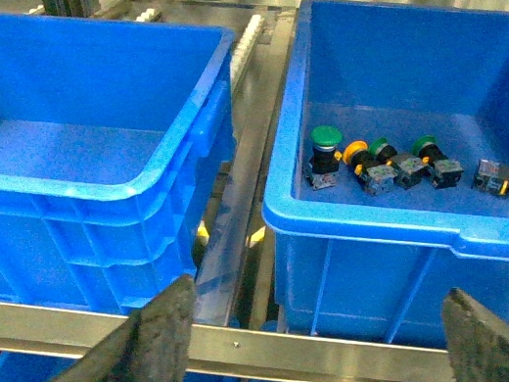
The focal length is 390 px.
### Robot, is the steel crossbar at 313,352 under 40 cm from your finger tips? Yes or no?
yes

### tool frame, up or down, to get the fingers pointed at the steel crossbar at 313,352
down

